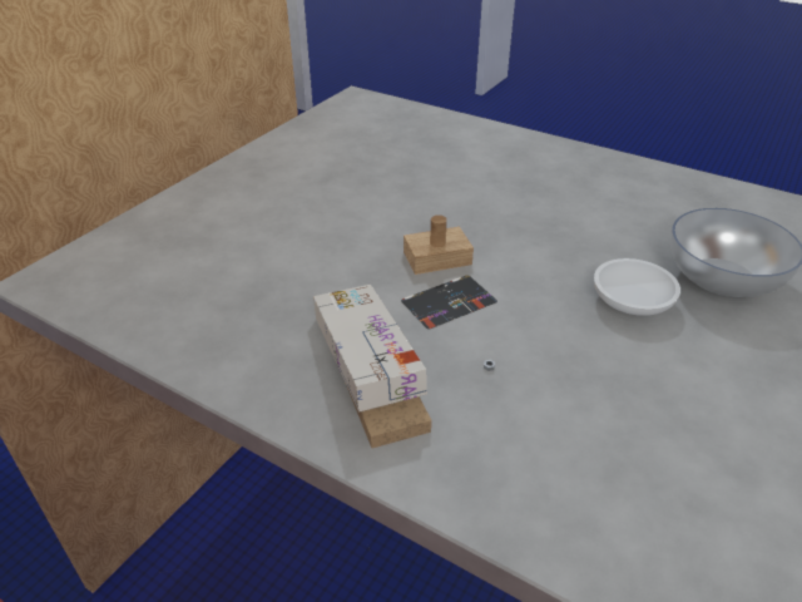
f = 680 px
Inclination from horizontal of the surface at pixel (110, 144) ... 90°
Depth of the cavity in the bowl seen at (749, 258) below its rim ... 46 millimetres
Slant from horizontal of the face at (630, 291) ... 0°
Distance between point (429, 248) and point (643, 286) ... 228 millimetres
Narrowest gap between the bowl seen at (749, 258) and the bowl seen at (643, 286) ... 12 millimetres
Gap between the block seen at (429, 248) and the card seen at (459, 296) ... 17 millimetres
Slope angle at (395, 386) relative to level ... 81°
